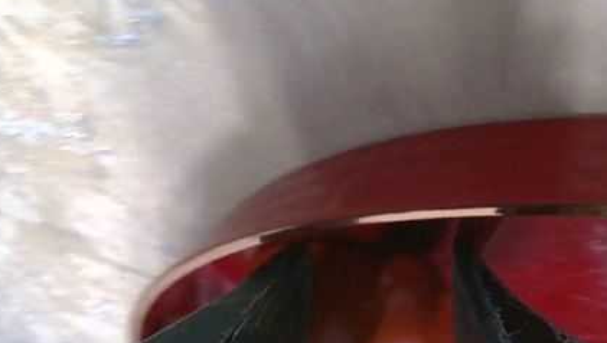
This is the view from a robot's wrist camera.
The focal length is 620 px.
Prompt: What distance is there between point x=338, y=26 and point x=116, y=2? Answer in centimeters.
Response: 4.3

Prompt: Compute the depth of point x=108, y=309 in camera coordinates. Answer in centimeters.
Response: 26.0

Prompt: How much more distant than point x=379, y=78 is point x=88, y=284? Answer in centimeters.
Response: 13.0

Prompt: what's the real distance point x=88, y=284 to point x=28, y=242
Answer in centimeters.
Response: 2.7

